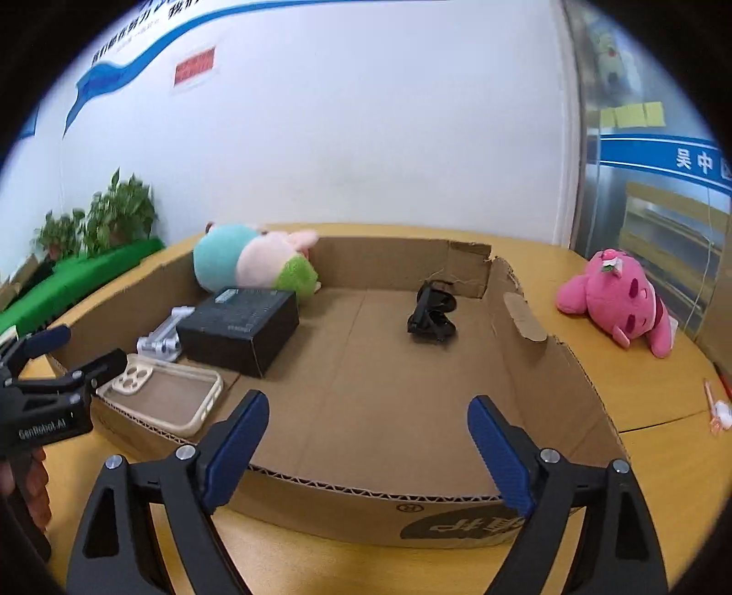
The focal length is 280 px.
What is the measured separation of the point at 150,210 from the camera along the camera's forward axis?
924 millimetres

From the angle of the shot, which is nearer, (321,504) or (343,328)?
(321,504)

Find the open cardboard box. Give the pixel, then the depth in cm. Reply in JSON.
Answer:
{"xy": [366, 504], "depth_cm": 8.7}

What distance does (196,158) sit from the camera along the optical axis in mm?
849

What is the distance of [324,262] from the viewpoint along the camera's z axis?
1.373 ft

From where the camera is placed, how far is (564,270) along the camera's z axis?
578 mm

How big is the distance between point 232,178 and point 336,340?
93.3 cm

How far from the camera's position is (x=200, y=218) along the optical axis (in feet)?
3.214

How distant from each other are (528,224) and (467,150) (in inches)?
13.00

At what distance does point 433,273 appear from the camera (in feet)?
1.314

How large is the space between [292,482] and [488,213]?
95.7 centimetres

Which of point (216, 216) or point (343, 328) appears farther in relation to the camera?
point (216, 216)

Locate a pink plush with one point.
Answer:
(618,302)

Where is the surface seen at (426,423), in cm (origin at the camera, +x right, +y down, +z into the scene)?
(4.6, 8.3, 20.6)

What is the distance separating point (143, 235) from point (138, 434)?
1.349m

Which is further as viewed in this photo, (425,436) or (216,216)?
(216,216)

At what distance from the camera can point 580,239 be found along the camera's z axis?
2.526ft

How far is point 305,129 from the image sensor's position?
0.778m

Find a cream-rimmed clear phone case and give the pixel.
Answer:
[160,394]

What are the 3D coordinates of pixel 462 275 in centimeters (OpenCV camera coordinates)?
(13.8, -6.0, 39.3)
